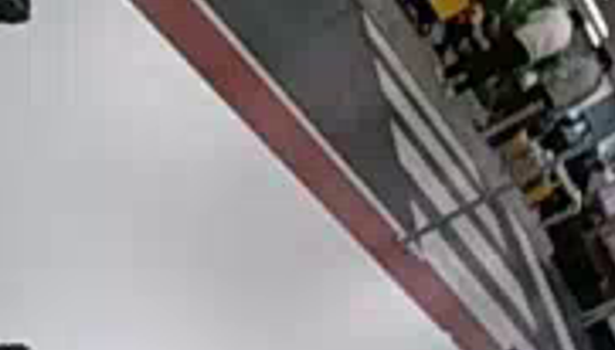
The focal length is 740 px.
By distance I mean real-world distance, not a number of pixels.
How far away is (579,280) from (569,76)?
6.879 ft

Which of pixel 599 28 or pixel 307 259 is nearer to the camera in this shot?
pixel 307 259

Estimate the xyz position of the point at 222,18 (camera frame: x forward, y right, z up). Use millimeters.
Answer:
(3420, -392, 723)

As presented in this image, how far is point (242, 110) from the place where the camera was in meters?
3.060

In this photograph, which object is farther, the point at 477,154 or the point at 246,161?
the point at 477,154

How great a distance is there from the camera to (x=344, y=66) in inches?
200.36

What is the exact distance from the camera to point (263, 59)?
3.627 m

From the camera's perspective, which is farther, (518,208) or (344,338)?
(518,208)

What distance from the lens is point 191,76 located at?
661mm

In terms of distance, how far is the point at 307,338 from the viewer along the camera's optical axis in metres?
0.593

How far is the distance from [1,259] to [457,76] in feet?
24.697

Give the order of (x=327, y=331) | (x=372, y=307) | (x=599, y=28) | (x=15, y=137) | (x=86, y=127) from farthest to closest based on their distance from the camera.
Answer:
(x=599, y=28), (x=372, y=307), (x=327, y=331), (x=86, y=127), (x=15, y=137)

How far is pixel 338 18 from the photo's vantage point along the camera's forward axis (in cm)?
568.8

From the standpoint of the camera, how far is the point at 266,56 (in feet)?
12.161

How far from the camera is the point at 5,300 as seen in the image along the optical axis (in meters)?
0.345

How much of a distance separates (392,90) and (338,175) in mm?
2542

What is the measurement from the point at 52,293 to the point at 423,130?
598.7 cm

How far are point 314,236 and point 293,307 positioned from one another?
127 mm

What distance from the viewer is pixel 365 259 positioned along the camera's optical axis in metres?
0.806

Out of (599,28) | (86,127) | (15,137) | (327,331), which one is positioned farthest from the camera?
(599,28)

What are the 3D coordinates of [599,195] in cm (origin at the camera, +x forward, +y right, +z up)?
(732.8, 292.1, -20.6)

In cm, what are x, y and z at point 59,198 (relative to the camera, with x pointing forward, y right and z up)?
(41.8, -14.1, -1.4)

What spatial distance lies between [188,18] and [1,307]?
9.329ft
